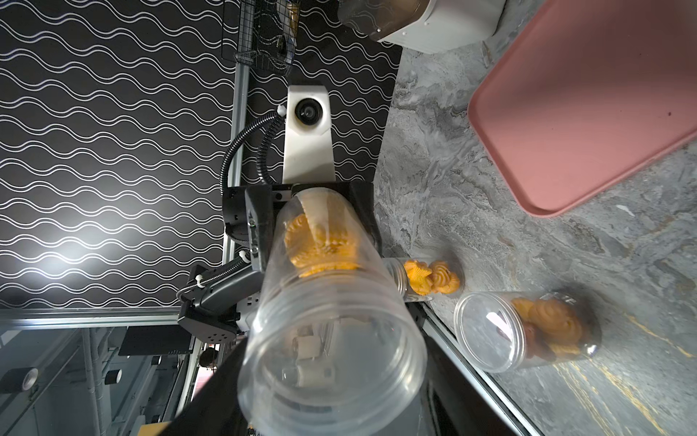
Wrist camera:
Question: Compared with the spot now at the image centre, does the jar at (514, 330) slip out of the picture later or earlier when the camera turns left?
[A] earlier
[B] later
Answer: A

Question: Does the jar lie within pixel columns width / 2 to width?
[A] yes
[B] no
Answer: A

